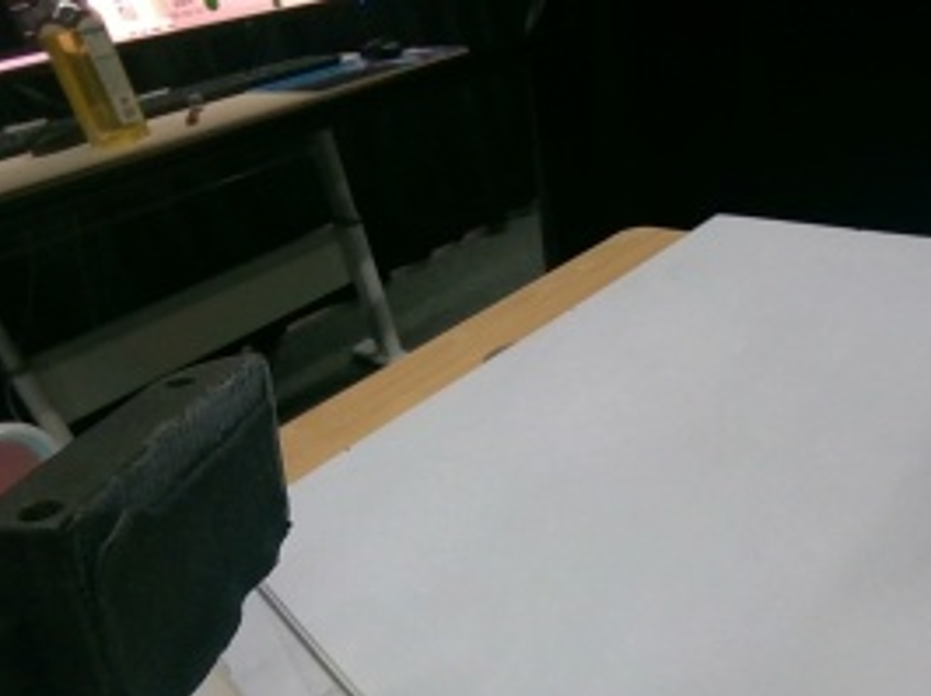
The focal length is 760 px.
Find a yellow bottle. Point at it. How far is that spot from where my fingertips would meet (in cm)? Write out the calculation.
Where the fingertips would meet: at (634, 433), depth ~ 11.2 cm
Yellow bottle: at (75, 40), depth ~ 103.1 cm
Forward = object depth - fingertip depth = 103.1 - 11.2 = 91.9 cm
Right of the fingertips ~ -68.3 cm
Down from the fingertips ~ -52.3 cm
Total distance = sqrt(forward**2 + right**2 + down**2) = sqrt(91.9**2 + (-68.3)**2 + (-52.3)**2) = 125.9 cm
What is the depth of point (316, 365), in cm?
201.1
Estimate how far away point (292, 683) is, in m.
0.303
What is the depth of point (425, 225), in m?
2.431
